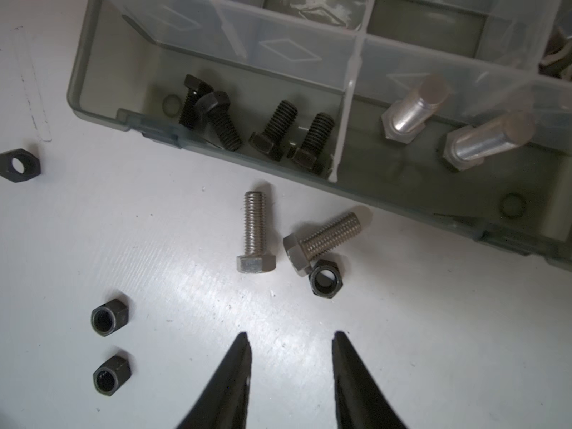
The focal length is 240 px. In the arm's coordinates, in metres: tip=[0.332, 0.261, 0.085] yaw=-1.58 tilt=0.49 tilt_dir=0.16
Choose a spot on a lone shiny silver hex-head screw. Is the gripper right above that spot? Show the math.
Lone shiny silver hex-head screw: pixel (256, 230)
Where the gripper would land: (297, 292)
Error right in the picture: about -0.026 m
Error up in the picture: about 0.041 m
Picture right, in the arm's axes = (cos(yaw), sin(yaw)) = (cos(-1.58), sin(-1.58)) = (-0.009, -1.000)
Picture up, in the arm's axes = (-sin(yaw), cos(yaw)) = (1.000, -0.009)
Move = error right * picture right + error up * picture up = -0.026 * (-0.009, -1.000) + 0.041 * (1.000, -0.009) = (0.041, 0.026) m
Goal = tip + move = (0.332, 0.261) + (0.041, 0.026) = (0.373, 0.287) m
Length of the move = sqrt(0.041^2 + 0.026^2) = 0.049 m
Lined up (within 0.02 m)? 0.049 >= 0.02, so no
